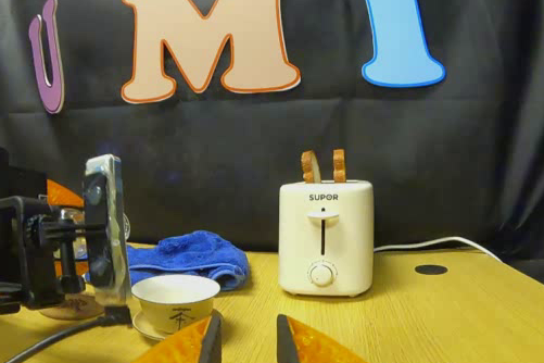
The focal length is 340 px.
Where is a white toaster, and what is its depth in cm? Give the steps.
Location: (326, 209)
Opposite edges: (279, 238), (372, 238)
Span in the image = 372 - 279 = 93 px
True span: about 12.2 cm
Distance from the camera = focal length * true span / span in the image = 340 * 12.2 / 93 = 44.6 cm
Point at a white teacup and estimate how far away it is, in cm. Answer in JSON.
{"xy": [177, 296], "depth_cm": 31.1}
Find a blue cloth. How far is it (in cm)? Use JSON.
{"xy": [195, 252], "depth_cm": 52.9}
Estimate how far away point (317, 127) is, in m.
0.644
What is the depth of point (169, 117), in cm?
69.7
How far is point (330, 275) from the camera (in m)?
0.406
